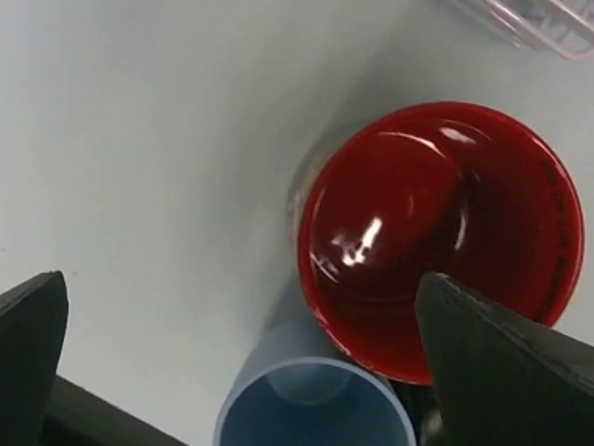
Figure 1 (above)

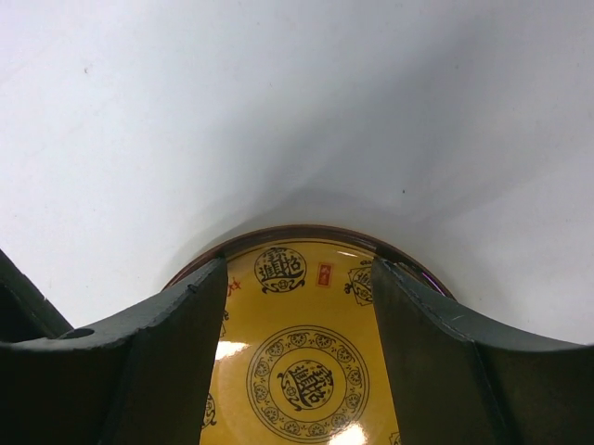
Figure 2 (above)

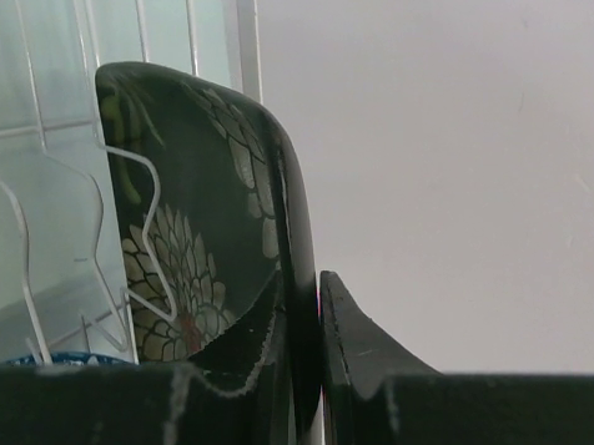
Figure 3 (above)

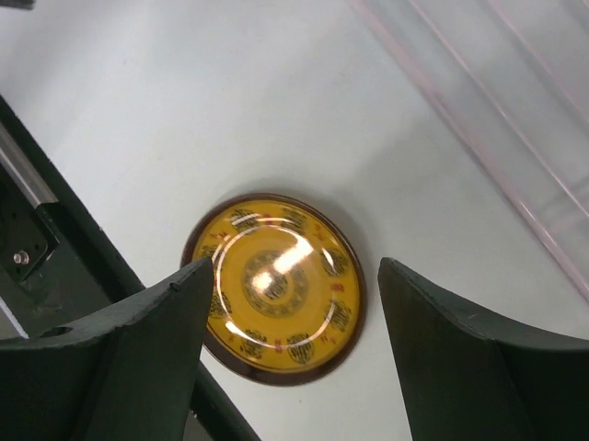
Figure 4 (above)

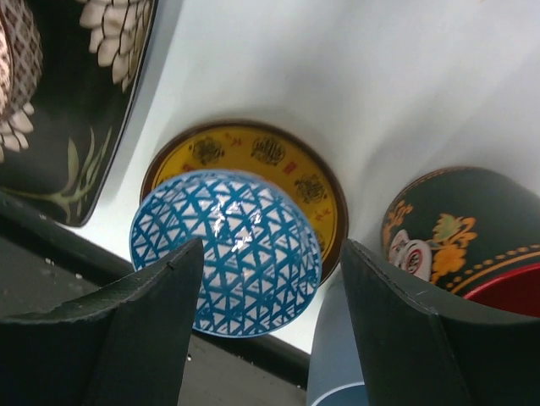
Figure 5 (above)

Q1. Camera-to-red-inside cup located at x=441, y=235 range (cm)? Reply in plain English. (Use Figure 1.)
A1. The distance between the lens and the red-inside cup located at x=441, y=235 is 31.5 centimeters.

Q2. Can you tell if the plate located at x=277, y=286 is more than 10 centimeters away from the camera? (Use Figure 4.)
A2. yes

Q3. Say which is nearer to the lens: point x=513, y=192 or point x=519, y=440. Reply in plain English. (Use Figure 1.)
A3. Of point x=513, y=192 and point x=519, y=440, the camera is closer to point x=519, y=440.

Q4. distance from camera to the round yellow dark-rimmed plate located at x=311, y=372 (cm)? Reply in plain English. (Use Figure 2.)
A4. The distance from the camera to the round yellow dark-rimmed plate located at x=311, y=372 is 14.8 centimeters.

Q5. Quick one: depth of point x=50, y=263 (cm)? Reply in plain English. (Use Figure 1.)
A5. Relative to the camera, point x=50, y=263 sits at a depth of 32.3 centimeters.

